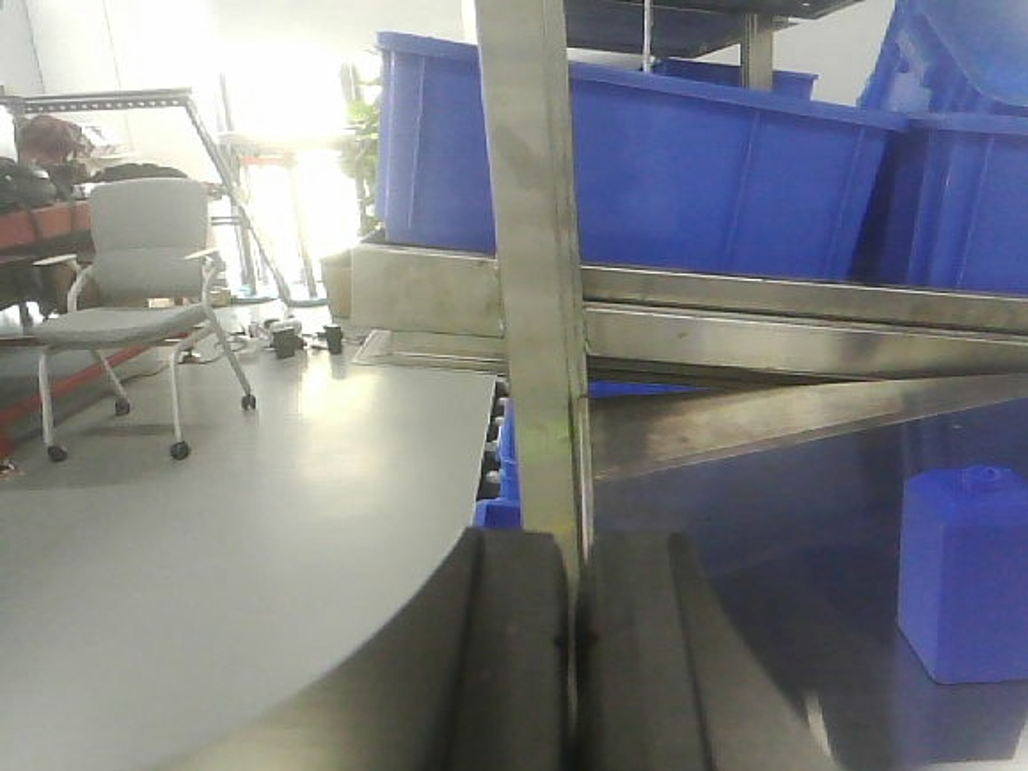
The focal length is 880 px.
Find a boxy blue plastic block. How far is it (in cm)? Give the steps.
Location: (1004, 205)
Edge pixels: (998, 290), (1011, 117)
Apparent span = sqrt((1011 - 998)^2 + (290 - 117)^2) = 173 px
True span: about 14.5 cm
Distance = focal length * true span / apparent span = 880 * 14.5 / 173 = 73.8 cm
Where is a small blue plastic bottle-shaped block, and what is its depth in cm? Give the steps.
Location: (984, 537)
Edge pixels: (978, 680), (987, 467)
Apparent span = sqrt((987 - 978)^2 + (680 - 467)^2) = 213 px
True span: about 8.0 cm
Distance = focal length * true span / apparent span = 880 * 8.0 / 213 = 33.1 cm
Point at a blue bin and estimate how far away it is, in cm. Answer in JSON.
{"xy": [707, 178], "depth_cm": 78.2}
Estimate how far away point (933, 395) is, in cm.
67.4
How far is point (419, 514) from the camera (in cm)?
217.8
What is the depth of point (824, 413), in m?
0.650
